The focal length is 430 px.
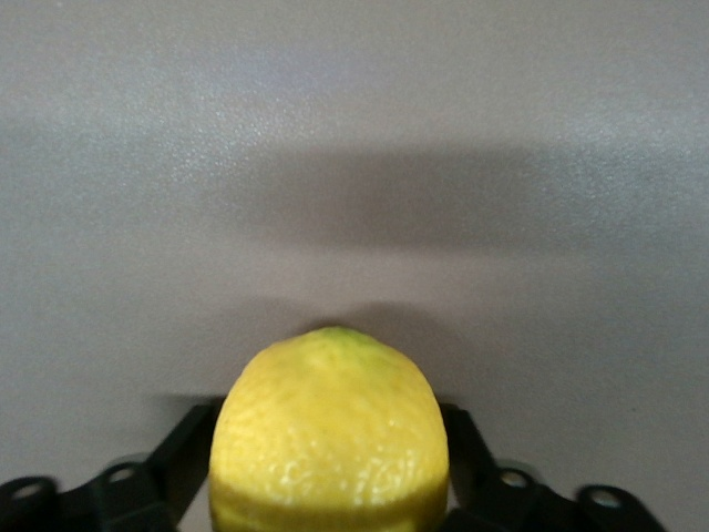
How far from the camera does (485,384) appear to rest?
144 millimetres

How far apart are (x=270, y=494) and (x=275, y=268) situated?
0.067m

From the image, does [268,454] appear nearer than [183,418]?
Yes

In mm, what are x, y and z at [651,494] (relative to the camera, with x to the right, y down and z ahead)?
(106, 81, 154)

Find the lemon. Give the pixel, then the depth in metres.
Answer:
[330,432], 0.092 metres

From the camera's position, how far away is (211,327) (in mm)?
140

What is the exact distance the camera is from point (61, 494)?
0.110 m

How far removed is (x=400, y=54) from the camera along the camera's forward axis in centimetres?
12.2

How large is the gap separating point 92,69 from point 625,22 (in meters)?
0.152

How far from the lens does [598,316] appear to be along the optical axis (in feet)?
0.455

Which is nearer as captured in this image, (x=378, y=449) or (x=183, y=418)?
(x=378, y=449)

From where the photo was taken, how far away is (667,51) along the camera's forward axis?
0.121 meters

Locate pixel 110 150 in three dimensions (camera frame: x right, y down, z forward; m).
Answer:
(-0.075, -0.036, 0.128)

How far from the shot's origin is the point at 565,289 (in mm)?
137

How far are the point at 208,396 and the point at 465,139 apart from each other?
0.118m

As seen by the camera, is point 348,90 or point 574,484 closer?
point 348,90

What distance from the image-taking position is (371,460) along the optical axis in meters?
0.092

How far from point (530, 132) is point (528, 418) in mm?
94
